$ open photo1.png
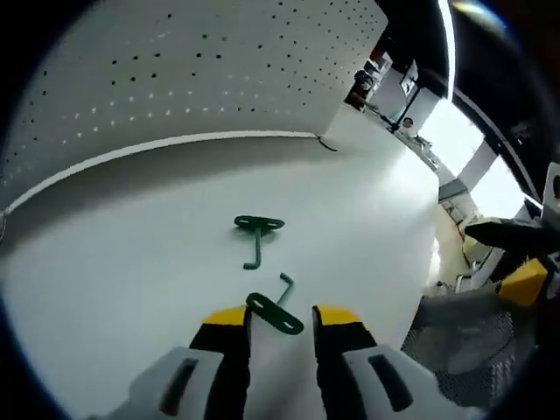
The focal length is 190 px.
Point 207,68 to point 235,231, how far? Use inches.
7.9
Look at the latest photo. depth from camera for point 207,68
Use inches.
6.1
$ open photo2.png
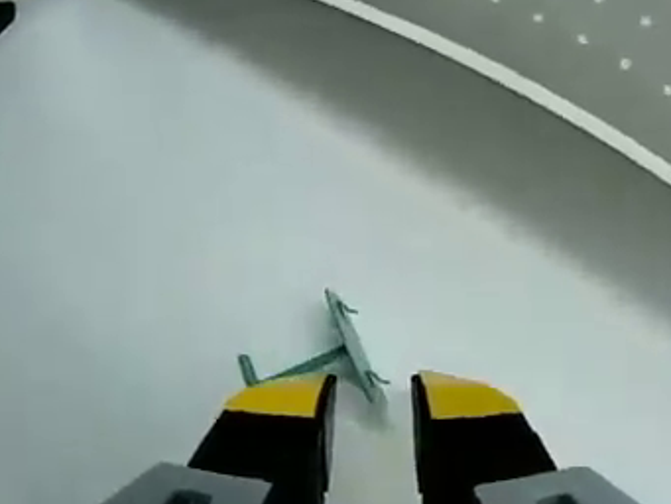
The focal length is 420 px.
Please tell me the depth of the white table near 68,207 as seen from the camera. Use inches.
7.0
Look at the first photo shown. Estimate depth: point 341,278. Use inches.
6.7
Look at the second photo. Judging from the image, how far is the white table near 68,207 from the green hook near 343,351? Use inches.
5.9
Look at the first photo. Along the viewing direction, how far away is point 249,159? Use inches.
9.6
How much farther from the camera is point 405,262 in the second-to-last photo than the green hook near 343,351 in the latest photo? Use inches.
3.0
